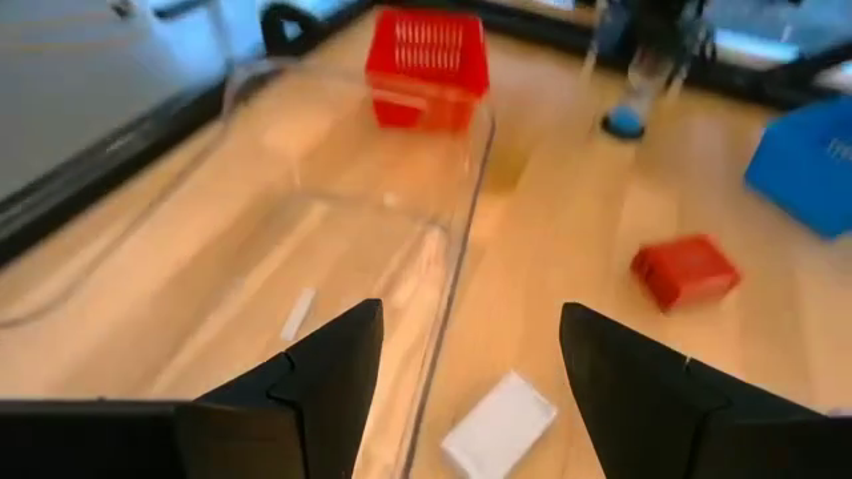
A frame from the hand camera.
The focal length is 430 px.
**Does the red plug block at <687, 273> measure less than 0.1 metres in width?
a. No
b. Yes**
b

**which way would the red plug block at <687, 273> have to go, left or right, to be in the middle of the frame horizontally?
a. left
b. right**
a

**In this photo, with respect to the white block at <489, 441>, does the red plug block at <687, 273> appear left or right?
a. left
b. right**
b

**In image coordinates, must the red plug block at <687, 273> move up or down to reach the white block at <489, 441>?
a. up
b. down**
b

